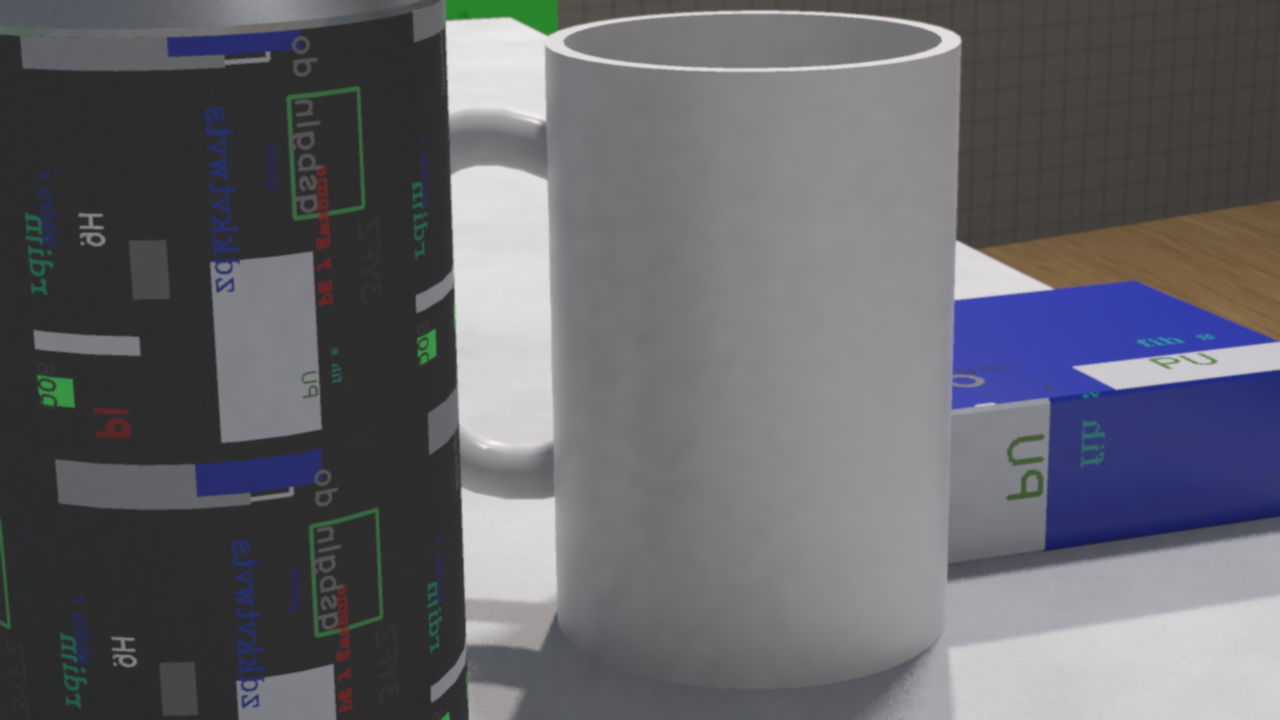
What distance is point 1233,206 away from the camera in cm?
480.1

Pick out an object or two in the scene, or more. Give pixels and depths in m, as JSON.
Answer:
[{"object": "mug", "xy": [742, 339], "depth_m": 0.365}]

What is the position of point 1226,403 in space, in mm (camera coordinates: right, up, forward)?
(110, -8, 443)

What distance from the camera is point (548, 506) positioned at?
46.6 centimetres

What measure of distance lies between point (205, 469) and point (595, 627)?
0.120 metres

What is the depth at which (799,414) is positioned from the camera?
36.8cm

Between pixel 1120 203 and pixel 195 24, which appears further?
pixel 1120 203

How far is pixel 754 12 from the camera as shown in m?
0.416

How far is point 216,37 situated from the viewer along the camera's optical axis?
0.271 meters

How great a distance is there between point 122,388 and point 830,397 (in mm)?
126

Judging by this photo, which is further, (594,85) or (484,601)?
(484,601)

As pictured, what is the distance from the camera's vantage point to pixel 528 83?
3.147 ft

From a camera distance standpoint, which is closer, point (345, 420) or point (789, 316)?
point (345, 420)

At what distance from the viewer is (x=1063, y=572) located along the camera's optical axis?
42.9cm

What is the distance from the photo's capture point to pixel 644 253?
0.366 m

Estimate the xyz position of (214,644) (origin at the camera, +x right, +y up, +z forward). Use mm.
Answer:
(-52, -35, 291)

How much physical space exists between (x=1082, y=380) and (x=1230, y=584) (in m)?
0.047

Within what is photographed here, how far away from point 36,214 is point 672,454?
12.5cm
